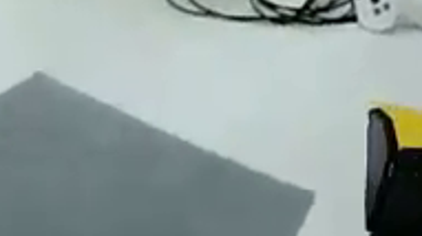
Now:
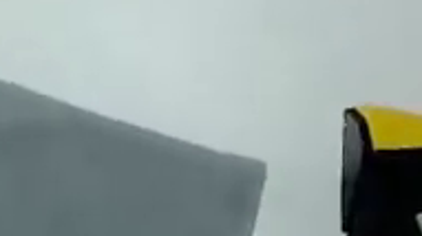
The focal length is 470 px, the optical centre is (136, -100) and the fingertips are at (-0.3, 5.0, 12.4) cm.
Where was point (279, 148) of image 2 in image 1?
[329, 184]
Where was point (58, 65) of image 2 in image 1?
[171, 110]
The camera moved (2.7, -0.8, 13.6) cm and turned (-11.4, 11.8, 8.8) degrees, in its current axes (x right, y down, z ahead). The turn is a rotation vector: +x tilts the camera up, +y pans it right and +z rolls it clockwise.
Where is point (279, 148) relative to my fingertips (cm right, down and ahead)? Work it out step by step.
Match in image 1: (329, 184)
Lens distortion: too large to triangulate
Depth by eye ≈ 27.1 cm
Right of the camera ≈ 9.5 cm
Down from the camera ≈ 16.5 cm
Offset = (right, down, depth) - fingertips = (9.5, 16.5, 27.1) - (-0.3, 5.0, 12.4) = (9.8, 11.5, 14.7) cm
Between the fingers? no
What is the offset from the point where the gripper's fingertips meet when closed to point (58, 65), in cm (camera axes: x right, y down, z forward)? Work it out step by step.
Match in image 1: (171, 110)
Lens distortion: too large to triangulate
Depth by eye ≈ 36.0 cm
Right of the camera ≈ -6.3 cm
Down from the camera ≈ 13.3 cm
Offset = (right, down, depth) - fingertips = (-6.3, 13.3, 36.0) - (-0.3, 5.0, 12.4) = (-6.0, 8.3, 23.6) cm
Between the fingers? no
